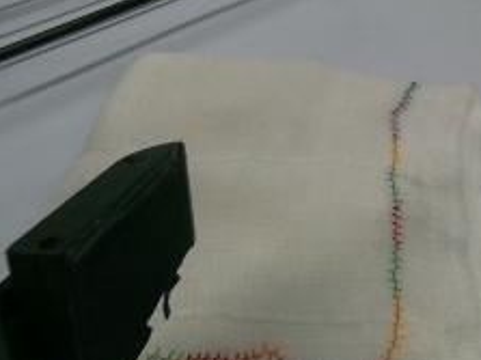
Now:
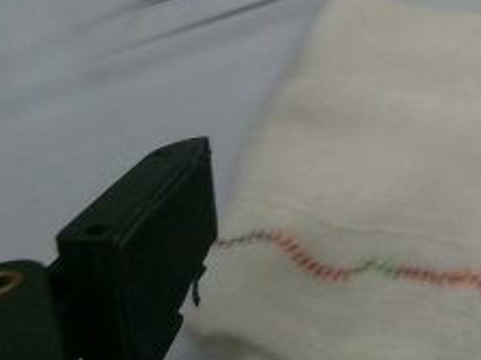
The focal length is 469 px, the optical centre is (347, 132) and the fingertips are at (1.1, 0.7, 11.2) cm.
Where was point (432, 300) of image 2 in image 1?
out of view
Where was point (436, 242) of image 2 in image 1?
[231, 319]
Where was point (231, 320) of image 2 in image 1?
out of view
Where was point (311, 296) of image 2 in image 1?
out of view
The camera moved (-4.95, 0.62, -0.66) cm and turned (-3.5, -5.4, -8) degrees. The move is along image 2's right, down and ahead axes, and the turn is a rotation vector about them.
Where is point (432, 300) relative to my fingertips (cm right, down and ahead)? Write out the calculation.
In image 1: out of view, so can't triangulate
Estimated depth ≈ 12.8 cm
Right of the camera = (x - centre x) × depth / focal length = (432 - 347) × 12.8 / 469 = 2.3 cm
Down from the camera = (y - centre y) × depth / focal length = (300 - 132) × 12.8 / 469 = 4.6 cm
Offset = (right, down, depth) - fingertips = (2.3, 4.6, 12.8) - (1.1, 0.7, 11.2) = (1.2, 3.9, 1.6) cm
Is that point where the fingertips would close? no
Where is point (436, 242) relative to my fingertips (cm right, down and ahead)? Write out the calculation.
In image 1: (231, 319)
Lens distortion: small
Without the rotation = (231, 319) rotated by (3.5, 5.4, 8) degrees = (257, 269)
Shift in x = 257 - 436 = -179 px
Pixels from centre = 257 - 347 = -90 px
Depth = (focal length × move right - pixels from centre × move ahead) / shift = (469 × (-4.95) - (-90) × (-0.66)) / (-179) = (-2321.55 - 59.4) / (-179) = -2380.95 / (-179) = 13.3 cm
Right of the camera = (x - centre x) × depth / focal length = (436 - 347) × 13.3 / 469 = 2.5 cm
Down from the camera = (y - centre y) × depth / focal length = (242 - 132) × 13.3 / 469 = 3.1 cm
Offset = (right, down, depth) - fingertips = (2.5, 3.1, 13.3) - (1.1, 0.7, 11.2) = (1.4, 2.4, 2.1) cm
Is that point where the fingertips would close? no
